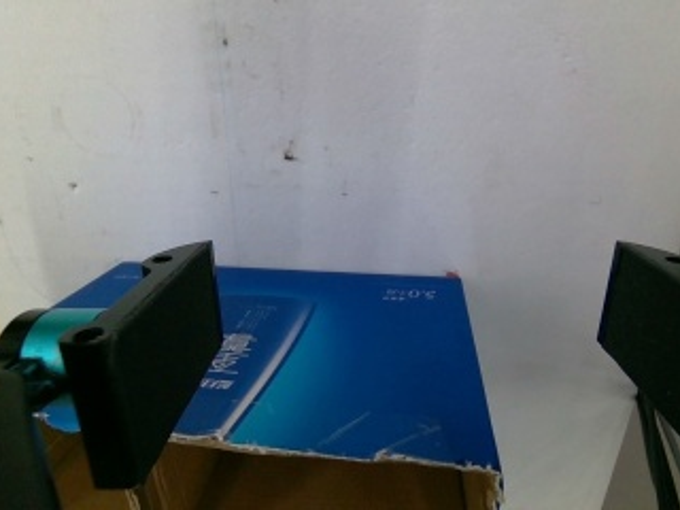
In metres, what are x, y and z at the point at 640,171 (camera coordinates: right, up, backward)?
(0.187, 0.052, -0.274)

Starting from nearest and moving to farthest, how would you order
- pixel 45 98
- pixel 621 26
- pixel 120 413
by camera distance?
pixel 120 413 → pixel 621 26 → pixel 45 98

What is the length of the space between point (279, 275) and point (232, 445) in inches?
6.17

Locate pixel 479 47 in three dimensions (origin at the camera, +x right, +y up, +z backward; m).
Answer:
(0.081, 0.120, -0.261)

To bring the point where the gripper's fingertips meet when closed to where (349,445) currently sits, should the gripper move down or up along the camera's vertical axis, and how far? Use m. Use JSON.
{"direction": "down", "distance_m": 0.066}

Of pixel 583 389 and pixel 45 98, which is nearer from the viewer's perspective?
pixel 45 98

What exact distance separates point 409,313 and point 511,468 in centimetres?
20.7

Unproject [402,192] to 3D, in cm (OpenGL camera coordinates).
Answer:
(4.1, 4.1, -30.1)

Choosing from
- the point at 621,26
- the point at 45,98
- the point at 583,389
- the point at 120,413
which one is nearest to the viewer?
the point at 120,413

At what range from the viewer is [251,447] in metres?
0.179

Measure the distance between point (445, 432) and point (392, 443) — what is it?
0.023 meters

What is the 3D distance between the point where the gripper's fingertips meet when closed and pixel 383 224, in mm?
201

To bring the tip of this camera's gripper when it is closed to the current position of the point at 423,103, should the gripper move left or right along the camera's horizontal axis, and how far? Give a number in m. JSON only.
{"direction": "right", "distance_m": 0.034}

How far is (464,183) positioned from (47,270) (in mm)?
316

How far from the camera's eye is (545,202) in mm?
290

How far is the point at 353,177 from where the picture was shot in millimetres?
301

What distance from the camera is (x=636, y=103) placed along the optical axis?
0.852 ft

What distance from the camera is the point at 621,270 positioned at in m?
0.094

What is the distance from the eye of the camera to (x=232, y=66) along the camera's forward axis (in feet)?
0.937

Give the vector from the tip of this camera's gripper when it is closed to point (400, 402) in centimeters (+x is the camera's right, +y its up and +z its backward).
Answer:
(1.0, -5.7, -8.8)

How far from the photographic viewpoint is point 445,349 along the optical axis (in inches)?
9.36

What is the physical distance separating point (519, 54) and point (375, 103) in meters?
0.088

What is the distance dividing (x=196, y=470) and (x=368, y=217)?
18.4 centimetres

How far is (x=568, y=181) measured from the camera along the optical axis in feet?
0.927

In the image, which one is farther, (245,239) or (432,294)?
(245,239)

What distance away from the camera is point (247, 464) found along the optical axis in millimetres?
296

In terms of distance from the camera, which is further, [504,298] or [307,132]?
[504,298]
